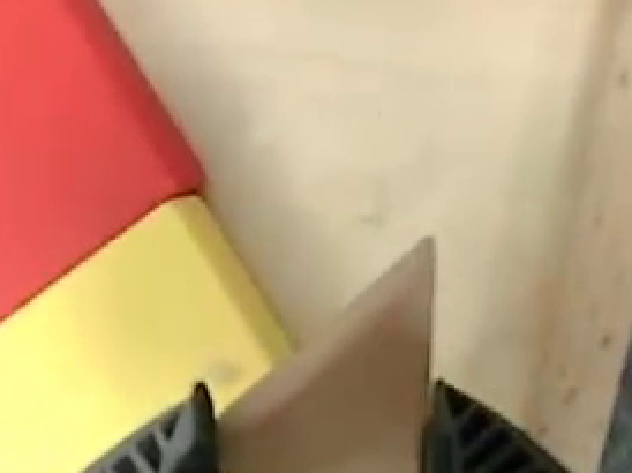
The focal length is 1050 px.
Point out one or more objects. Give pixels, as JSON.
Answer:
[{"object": "yellow triangle", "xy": [77, 379]}]

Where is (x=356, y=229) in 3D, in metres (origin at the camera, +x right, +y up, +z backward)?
(0.006, 0.001, -0.159)

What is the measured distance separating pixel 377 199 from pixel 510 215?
20 millimetres

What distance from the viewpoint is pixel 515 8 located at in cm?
14.6

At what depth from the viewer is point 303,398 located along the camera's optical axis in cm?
12.3

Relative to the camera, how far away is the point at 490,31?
0.484 feet

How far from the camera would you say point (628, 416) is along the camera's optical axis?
0.480ft

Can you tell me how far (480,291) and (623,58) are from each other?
0.04 metres

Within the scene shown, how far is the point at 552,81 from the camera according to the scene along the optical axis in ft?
0.48

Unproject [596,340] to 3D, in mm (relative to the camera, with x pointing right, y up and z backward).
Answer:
(39, -15, -147)

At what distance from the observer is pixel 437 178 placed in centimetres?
15.3

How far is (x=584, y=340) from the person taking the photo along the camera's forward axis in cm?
14.7

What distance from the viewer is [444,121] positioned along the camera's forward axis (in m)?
0.15

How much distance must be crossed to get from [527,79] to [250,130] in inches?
1.67
